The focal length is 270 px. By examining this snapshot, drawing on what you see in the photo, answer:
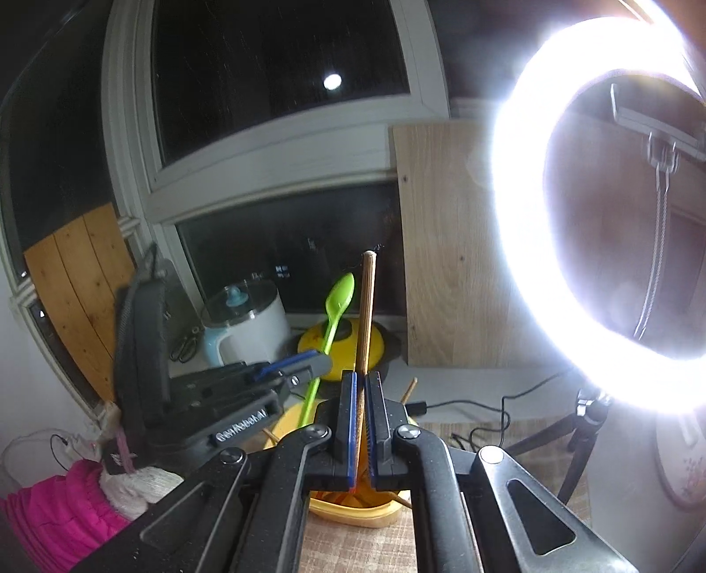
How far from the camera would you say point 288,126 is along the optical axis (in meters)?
0.37

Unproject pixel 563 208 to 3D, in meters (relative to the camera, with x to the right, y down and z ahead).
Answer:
(0.134, -0.063, 0.129)

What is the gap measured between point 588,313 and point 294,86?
20.50 inches

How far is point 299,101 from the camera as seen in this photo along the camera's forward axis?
0.37 m

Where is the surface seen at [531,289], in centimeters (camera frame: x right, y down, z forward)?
(13.3, -1.3, 17.5)

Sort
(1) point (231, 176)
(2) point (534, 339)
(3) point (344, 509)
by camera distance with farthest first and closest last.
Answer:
(1) point (231, 176), (2) point (534, 339), (3) point (344, 509)

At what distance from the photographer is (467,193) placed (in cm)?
34.2

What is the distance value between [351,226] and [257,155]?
23.2 centimetres

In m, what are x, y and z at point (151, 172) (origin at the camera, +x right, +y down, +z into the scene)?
(-0.509, -0.334, 0.471)

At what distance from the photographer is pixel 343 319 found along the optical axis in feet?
1.46

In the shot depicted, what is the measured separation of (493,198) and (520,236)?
21.5 centimetres

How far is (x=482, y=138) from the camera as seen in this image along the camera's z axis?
298 mm

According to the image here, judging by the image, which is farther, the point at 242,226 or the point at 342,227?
the point at 242,226

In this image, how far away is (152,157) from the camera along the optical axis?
449 millimetres

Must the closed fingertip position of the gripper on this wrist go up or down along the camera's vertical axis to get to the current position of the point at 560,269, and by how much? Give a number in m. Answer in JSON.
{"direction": "up", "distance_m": 0.062}

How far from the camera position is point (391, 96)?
0.32 meters

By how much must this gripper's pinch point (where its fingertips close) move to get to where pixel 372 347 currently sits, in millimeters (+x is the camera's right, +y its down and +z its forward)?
(26, 30, 302)

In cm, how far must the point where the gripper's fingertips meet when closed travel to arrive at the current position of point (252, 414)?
6.7

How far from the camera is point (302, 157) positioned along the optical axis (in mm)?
398

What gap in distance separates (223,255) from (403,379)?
1.734 ft

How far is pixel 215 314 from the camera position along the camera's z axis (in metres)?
0.47

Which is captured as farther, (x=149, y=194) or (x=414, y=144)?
(x=149, y=194)

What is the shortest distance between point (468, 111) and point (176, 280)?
0.80 meters

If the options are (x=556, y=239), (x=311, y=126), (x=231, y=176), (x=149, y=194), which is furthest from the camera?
(x=149, y=194)

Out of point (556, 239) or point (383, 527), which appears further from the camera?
point (383, 527)

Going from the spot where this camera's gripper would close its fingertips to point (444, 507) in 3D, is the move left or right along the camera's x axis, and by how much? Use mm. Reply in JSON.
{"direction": "right", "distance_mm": 19}
